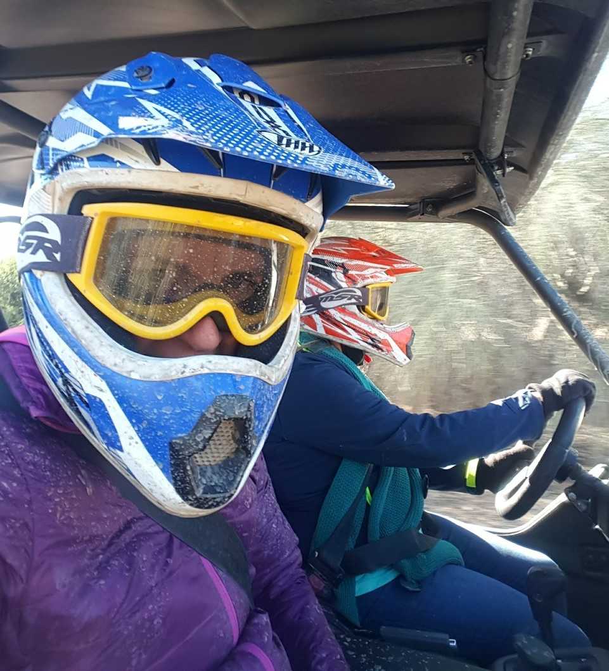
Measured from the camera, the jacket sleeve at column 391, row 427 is 181 centimetres away.
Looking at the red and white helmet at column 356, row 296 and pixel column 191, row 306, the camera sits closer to pixel column 191, row 306.
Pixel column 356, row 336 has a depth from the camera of 204 centimetres.
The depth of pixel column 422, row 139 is 181 centimetres.
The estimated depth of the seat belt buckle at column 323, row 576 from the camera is 180 centimetres.
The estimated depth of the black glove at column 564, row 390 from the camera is 183 centimetres.
